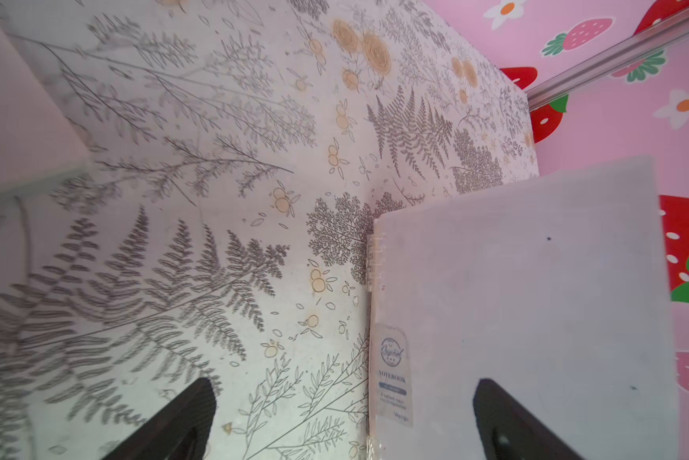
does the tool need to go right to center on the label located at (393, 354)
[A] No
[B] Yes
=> [B]
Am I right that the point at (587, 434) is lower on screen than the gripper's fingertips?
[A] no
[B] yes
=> [B]
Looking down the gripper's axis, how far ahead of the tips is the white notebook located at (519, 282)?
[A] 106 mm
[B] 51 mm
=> [B]
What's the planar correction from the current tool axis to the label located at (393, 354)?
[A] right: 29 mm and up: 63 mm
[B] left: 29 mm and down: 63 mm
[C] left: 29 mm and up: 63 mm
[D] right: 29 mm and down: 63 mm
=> [D]
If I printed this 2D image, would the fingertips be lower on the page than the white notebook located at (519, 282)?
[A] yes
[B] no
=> [A]
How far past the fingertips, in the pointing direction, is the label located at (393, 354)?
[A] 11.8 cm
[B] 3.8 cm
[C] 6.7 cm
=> [C]
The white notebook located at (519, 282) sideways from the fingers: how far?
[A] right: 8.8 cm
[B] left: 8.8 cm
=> [A]
